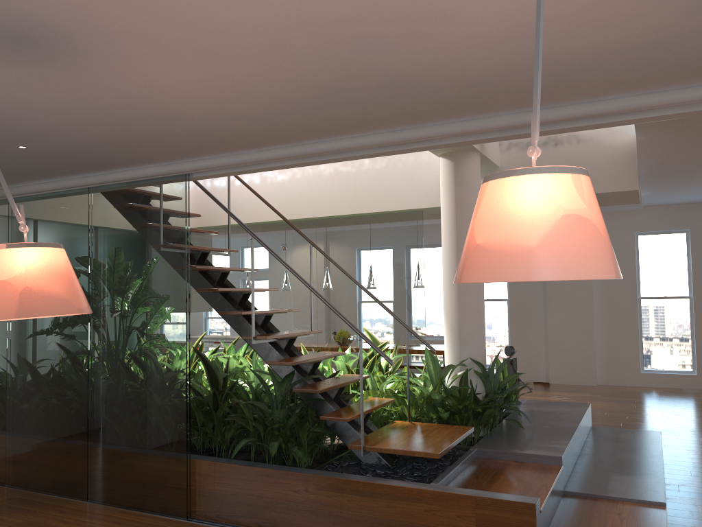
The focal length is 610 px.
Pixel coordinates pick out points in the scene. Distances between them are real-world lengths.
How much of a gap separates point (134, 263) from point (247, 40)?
254 centimetres

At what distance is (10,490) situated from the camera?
184 inches

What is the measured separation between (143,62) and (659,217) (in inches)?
343

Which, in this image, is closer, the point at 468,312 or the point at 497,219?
the point at 497,219

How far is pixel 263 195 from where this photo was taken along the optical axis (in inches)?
260

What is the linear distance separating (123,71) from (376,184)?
379 centimetres

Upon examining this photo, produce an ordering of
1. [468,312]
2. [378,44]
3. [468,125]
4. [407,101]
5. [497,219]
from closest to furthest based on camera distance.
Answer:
[497,219] → [378,44] → [407,101] → [468,125] → [468,312]

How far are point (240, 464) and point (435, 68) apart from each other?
2767mm

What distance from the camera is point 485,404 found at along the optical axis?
441cm

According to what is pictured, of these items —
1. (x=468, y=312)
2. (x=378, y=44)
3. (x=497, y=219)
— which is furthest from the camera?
(x=468, y=312)

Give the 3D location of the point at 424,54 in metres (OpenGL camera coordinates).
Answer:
(0.28, 0.79, -2.29)

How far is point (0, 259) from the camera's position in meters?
1.91

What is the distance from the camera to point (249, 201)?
669 centimetres

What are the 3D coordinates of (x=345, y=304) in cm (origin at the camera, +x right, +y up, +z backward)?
(-5, -42, -628)

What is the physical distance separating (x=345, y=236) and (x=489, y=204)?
16.5 feet

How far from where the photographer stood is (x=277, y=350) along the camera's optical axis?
431 centimetres

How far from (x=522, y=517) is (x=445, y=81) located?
2.18 meters

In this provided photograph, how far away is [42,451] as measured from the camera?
15.1 ft

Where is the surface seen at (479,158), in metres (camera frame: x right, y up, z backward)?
(1.04, 0.84, -4.90)

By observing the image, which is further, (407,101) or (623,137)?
(623,137)

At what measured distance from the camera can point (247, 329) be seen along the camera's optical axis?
4420 mm

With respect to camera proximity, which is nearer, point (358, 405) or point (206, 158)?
point (206, 158)

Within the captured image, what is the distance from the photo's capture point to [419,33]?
2.11 m
